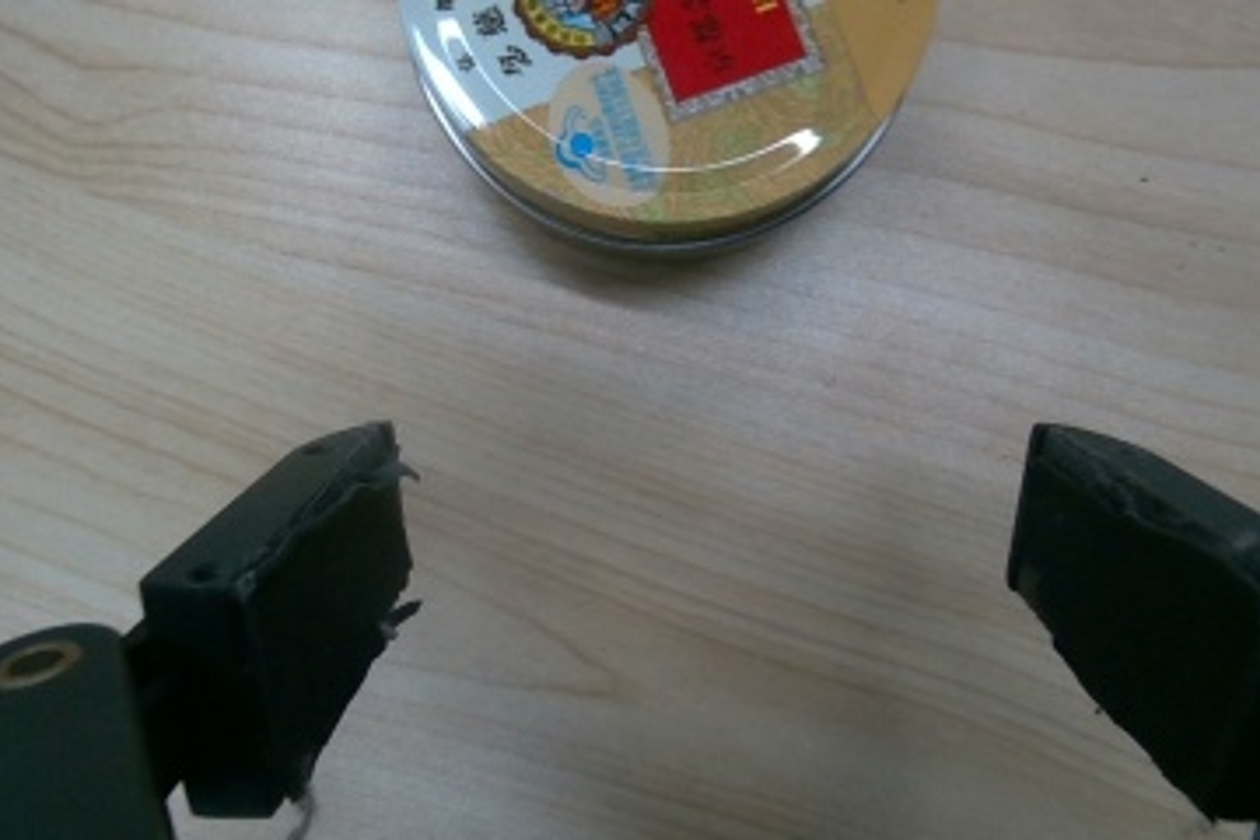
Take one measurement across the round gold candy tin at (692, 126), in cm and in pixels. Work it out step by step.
Actual size ~ 5.5 cm
Edge pixels: (446, 126), (883, 126)
Size in the image = 883 - 446 = 437 px
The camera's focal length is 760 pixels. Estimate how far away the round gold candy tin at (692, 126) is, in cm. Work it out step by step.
Depth = focal length * actual size / size in the image = 760 * 5.5 / 437 = 9.6 cm
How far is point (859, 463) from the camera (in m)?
0.12
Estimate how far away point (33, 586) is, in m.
0.12
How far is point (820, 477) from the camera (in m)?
0.12
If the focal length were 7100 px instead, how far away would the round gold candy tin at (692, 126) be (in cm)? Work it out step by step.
Depth = focal length * actual size / size in the image = 7100 * 5.5 / 437 = 89.4 cm
